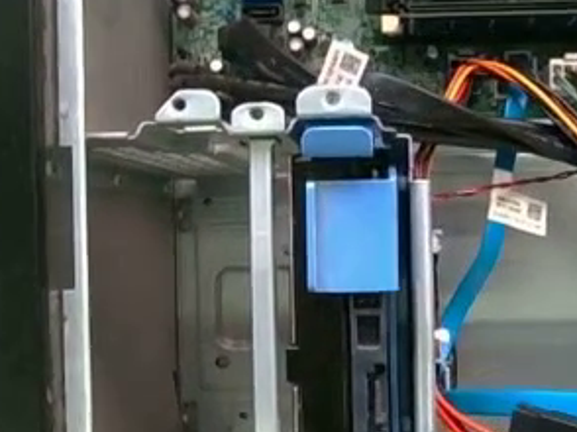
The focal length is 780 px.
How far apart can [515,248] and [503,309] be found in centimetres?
2.7

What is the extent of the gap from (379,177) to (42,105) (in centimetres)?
7.7

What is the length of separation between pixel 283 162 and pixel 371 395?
0.062 m

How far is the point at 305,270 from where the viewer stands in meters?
0.184

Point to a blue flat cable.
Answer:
(566, 429)

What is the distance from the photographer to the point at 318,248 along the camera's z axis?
0.181 m

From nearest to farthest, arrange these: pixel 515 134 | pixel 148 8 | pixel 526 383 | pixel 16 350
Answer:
pixel 16 350 < pixel 515 134 < pixel 148 8 < pixel 526 383

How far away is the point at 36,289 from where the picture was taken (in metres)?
0.173

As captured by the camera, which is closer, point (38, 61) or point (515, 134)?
point (38, 61)

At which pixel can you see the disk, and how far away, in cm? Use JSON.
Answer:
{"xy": [346, 401], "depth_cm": 18.6}

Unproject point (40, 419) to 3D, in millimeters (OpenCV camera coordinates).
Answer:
(-53, 44, 172)

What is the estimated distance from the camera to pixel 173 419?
32.1 cm

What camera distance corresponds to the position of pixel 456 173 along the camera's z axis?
31.7 cm

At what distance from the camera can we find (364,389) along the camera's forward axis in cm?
18.5

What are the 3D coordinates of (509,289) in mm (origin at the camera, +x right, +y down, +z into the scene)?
(96, 32, 329)

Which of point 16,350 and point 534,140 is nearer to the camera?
point 16,350

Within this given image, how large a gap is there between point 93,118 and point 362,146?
10.0 centimetres

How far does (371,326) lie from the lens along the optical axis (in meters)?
0.185

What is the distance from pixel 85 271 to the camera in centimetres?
17.9
